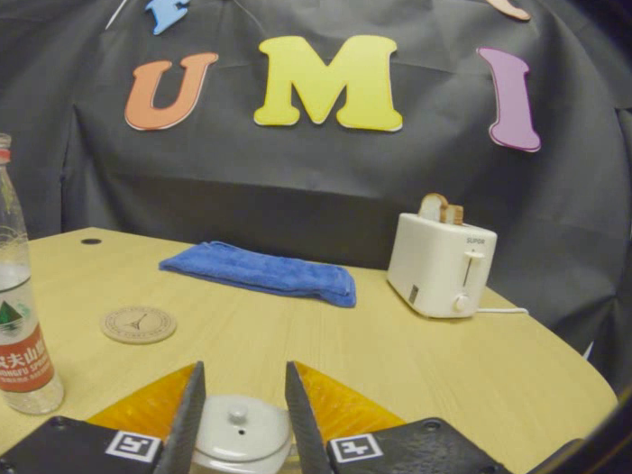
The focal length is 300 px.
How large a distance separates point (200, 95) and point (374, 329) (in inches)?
30.77

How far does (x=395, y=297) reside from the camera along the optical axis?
511mm

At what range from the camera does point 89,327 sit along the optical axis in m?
0.239

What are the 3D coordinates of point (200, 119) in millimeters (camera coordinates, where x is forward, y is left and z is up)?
(679, 298, 370)

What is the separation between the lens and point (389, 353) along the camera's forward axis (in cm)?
31.2

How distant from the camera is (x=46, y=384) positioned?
0.348 feet

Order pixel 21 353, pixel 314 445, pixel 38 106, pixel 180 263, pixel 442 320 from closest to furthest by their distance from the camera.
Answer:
pixel 314 445
pixel 21 353
pixel 442 320
pixel 180 263
pixel 38 106

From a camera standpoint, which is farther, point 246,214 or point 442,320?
point 246,214

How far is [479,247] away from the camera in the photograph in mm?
388

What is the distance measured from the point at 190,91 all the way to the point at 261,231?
20.39 inches

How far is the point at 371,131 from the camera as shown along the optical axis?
2.001 ft

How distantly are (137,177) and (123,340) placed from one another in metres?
0.653

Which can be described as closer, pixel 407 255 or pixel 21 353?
pixel 21 353

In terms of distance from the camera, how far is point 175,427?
6.9 cm

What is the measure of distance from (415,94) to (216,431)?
72.2 centimetres

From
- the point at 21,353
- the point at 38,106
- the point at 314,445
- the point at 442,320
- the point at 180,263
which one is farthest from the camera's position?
the point at 38,106

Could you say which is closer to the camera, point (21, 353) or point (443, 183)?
point (21, 353)

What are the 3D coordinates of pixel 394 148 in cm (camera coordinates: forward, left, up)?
(60.2, -18.4, 22.1)

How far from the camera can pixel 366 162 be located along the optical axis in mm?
623

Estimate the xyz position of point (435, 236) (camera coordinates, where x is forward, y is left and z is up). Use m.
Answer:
(0.418, -0.186, 0.001)

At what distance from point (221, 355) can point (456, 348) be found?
29.9 cm

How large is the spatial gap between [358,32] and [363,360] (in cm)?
81.5

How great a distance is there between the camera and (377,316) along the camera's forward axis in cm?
42.1
